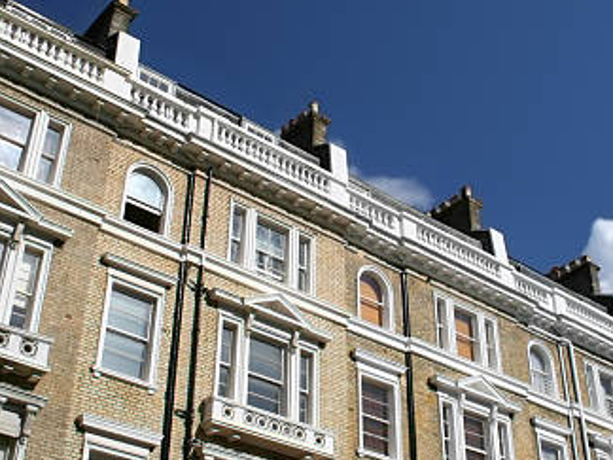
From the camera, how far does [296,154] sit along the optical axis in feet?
87.0

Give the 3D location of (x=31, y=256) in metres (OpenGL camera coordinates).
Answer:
(-5.63, -0.54, -20.02)

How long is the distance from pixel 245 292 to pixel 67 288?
180 inches

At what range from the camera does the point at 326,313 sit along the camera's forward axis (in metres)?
24.2

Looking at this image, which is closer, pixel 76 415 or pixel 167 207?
pixel 76 415

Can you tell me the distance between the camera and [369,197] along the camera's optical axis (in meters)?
27.9

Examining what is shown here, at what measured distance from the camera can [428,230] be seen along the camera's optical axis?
29.1 m

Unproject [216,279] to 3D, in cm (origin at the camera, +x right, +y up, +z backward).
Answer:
(-210, -115, -2265)

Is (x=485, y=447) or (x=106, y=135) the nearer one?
(x=106, y=135)

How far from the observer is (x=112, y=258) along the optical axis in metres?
21.1

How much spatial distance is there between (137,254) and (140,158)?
2.63 metres

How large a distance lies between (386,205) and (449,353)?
4.76 metres

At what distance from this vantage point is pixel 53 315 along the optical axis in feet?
63.9

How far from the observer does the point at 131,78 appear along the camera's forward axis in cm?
2343

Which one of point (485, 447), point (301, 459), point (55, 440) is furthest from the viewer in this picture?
point (485, 447)

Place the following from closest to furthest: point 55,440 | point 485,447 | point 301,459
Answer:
point 55,440 → point 301,459 → point 485,447

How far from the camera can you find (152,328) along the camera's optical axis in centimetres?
2116

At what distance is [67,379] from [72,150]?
5451mm

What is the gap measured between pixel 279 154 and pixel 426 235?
5.93 metres

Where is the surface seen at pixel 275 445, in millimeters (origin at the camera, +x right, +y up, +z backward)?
(-667, -4690, -21037)

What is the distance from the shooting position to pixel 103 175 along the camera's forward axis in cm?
2189

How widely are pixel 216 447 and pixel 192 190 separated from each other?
6.42 meters

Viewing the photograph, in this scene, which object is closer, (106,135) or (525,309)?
(106,135)
